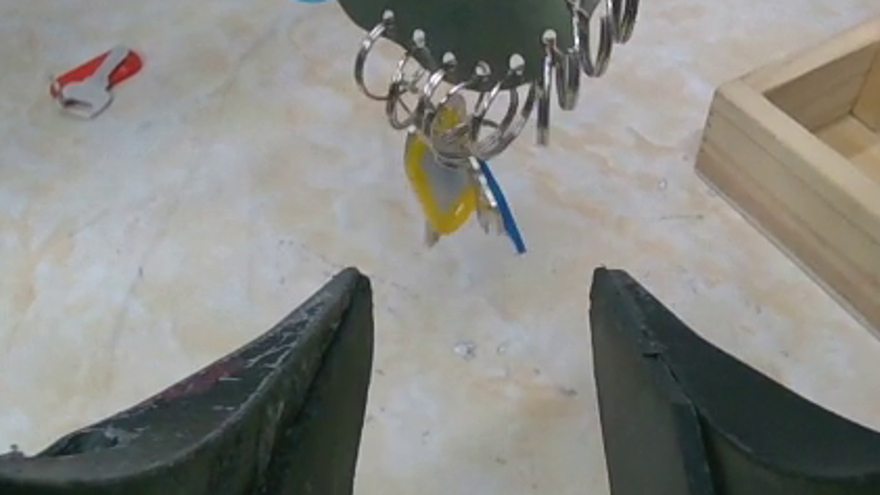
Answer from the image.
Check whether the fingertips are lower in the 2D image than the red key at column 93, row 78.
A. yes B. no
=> A. yes
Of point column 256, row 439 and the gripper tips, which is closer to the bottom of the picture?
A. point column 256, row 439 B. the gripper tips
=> A. point column 256, row 439
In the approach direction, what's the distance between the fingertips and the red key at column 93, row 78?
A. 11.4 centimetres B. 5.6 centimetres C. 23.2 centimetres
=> C. 23.2 centimetres
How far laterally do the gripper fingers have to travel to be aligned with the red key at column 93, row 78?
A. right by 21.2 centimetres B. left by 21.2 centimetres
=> B. left by 21.2 centimetres
